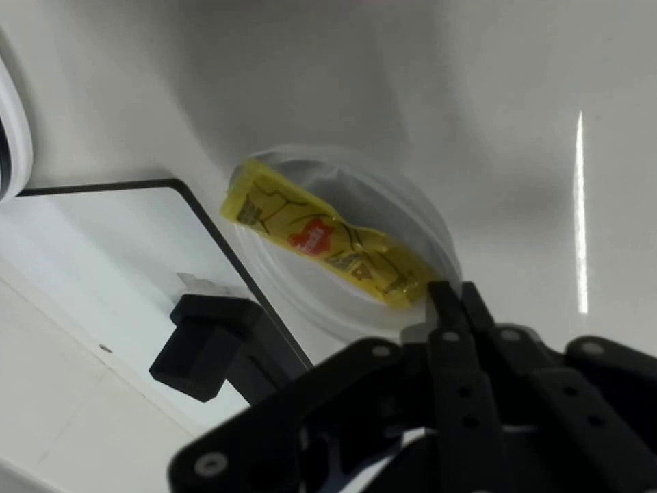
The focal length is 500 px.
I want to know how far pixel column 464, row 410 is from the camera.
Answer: The depth is 9.1cm.
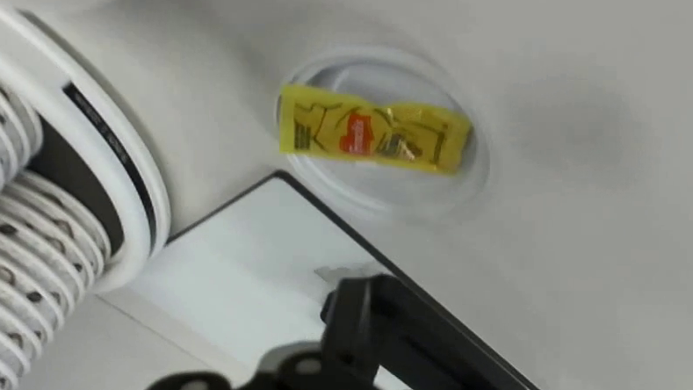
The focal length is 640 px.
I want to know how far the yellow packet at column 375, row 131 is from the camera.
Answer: The depth is 22.1cm.
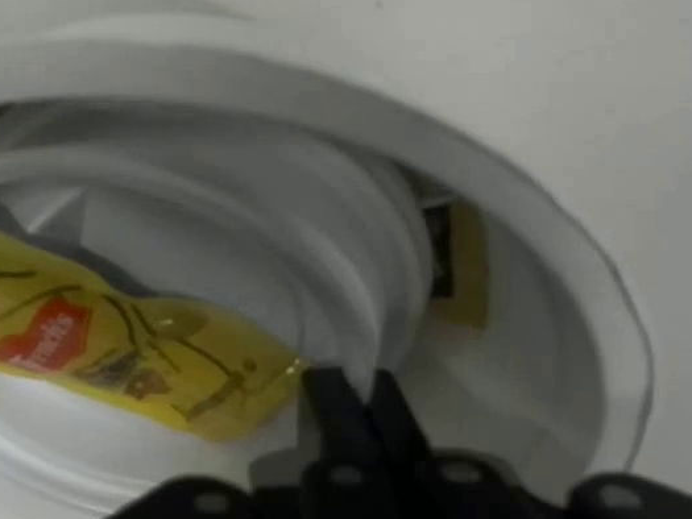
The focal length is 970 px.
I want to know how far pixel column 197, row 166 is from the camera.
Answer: The depth is 16.2cm.
